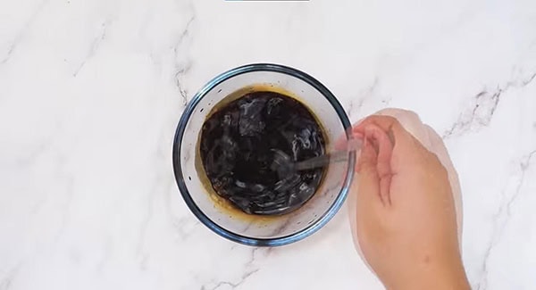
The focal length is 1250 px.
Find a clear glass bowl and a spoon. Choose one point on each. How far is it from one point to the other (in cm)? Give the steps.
Clear glass bowl: pixel (222, 208), depth ≈ 108.0 cm
Spoon: pixel (310, 163), depth ≈ 107.6 cm
Difference in the image plane ≈ 8.5 cm
Depth difference = 108.0 - 107.6 = 0.4 cm
Distance = sqrt(difference in the image plane^2 + depth difference^2) = sqrt(8.5^2 + 0.4^2) = 8.5 cm
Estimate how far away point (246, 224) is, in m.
1.080
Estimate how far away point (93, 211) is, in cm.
110.1
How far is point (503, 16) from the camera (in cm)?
112.8
